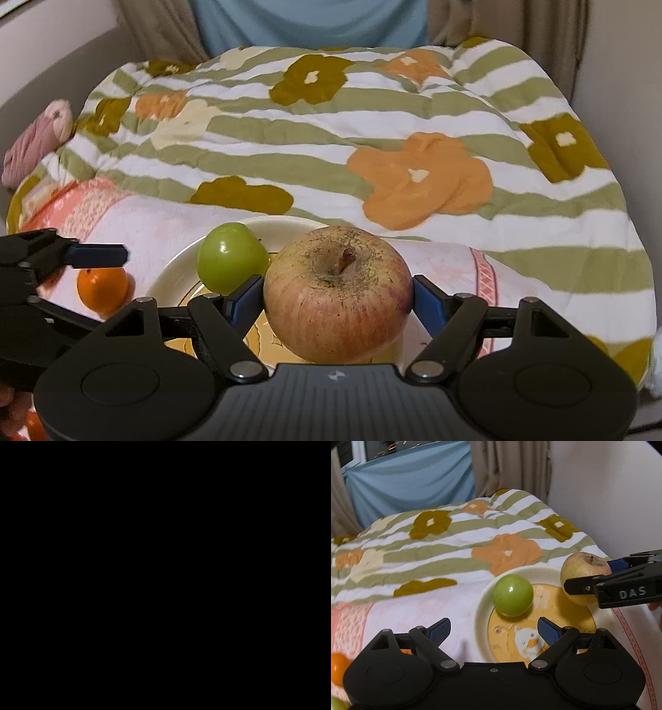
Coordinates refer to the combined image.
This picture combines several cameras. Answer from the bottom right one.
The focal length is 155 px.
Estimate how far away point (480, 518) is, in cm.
72.8
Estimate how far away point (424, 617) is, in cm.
22.1
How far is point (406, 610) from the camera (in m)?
0.229
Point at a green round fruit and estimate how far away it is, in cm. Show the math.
Position in the image: (512, 595)
Opposite edges: (510, 574), (514, 617)
Size in pixels = sqrt((514 - 510)^2 + (617 - 574)^2) = 43 px
Actual size: about 5.7 cm
Depth = focal length * actual size / size in pixels = 155 * 5.7 / 43 = 20.5 cm
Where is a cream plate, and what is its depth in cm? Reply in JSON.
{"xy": [485, 598], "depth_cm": 20.7}
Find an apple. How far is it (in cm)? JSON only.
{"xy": [582, 569], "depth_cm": 15.5}
